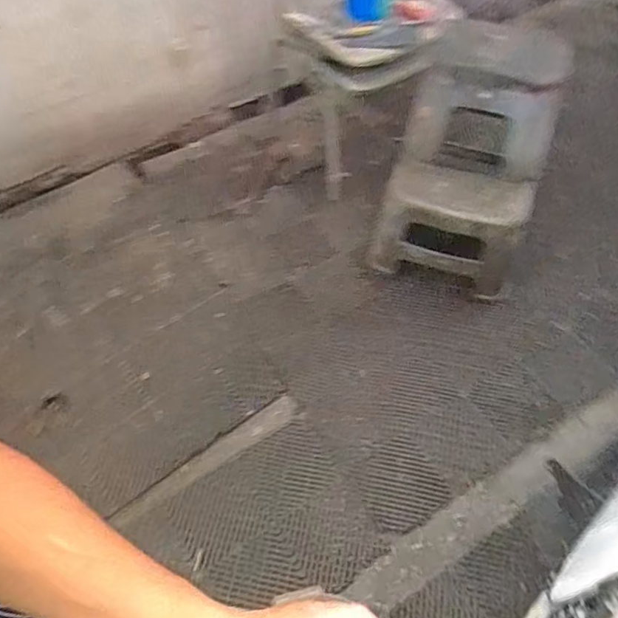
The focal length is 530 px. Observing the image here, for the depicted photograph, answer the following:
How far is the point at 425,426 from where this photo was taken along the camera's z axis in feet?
4.598

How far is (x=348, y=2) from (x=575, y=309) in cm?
114.6

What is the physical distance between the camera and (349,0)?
1577 millimetres

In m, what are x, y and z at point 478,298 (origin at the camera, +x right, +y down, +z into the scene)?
(0.510, -0.031, 1.596)

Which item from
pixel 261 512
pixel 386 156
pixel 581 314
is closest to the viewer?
pixel 261 512

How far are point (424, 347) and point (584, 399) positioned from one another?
439 millimetres

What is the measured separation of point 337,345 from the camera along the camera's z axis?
4.999 feet

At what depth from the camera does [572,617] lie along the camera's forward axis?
478 millimetres

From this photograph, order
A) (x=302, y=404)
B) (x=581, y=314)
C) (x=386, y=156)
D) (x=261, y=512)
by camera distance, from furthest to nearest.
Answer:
(x=386, y=156) > (x=581, y=314) > (x=302, y=404) > (x=261, y=512)

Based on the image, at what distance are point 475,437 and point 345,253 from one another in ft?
2.246

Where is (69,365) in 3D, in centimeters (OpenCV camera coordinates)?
(-68.3, 16.2, 153.6)

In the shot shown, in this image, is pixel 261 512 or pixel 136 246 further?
pixel 136 246

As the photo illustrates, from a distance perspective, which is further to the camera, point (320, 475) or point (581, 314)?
point (581, 314)

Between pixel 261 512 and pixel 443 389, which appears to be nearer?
pixel 261 512

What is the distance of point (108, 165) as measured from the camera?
74.62 inches

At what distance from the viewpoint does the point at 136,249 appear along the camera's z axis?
1.716m

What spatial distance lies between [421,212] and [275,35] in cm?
69.5

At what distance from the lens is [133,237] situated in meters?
1.766

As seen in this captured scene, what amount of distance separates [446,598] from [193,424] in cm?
73.6

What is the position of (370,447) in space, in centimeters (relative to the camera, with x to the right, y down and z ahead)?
(15.8, 35.9, 137.4)

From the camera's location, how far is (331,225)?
1.770m

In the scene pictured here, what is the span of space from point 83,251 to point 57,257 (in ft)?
0.261

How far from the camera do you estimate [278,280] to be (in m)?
1.681
